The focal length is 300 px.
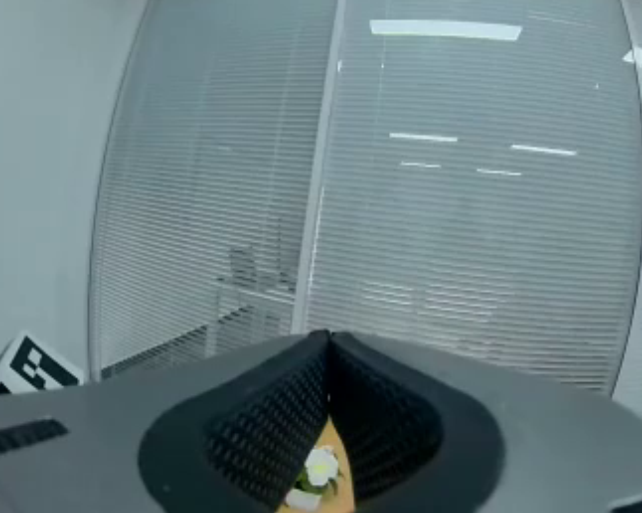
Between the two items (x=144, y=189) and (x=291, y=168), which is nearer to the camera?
(x=291, y=168)

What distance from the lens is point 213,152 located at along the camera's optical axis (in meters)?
1.135

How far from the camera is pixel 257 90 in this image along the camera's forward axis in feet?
3.436

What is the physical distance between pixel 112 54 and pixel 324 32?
136.1cm

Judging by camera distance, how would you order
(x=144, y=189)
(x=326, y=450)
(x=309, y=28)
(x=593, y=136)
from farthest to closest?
(x=144, y=189) → (x=309, y=28) → (x=593, y=136) → (x=326, y=450)

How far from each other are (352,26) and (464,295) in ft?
3.417

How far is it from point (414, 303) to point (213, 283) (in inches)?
30.04

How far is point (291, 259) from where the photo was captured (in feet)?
3.560

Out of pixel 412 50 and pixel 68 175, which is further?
pixel 68 175

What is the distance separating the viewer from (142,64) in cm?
123.0

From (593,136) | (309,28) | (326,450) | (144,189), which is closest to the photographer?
(326,450)

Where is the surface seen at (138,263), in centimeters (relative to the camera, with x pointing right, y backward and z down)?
(-86.2, -132.8, 6.7)

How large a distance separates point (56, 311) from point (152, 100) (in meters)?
1.291

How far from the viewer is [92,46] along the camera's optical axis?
4.051ft

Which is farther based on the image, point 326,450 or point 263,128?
point 263,128

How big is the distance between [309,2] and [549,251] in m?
1.305

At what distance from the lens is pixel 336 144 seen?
38.60 inches

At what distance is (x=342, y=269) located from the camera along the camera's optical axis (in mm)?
1036

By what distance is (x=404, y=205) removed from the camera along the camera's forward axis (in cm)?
94.8

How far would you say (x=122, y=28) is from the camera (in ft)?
4.134

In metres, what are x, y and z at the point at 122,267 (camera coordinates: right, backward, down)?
(-0.980, -1.369, 0.097)

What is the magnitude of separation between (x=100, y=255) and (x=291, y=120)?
1.254 metres

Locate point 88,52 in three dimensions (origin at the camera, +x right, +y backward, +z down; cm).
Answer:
(-140.9, -123.0, -110.3)
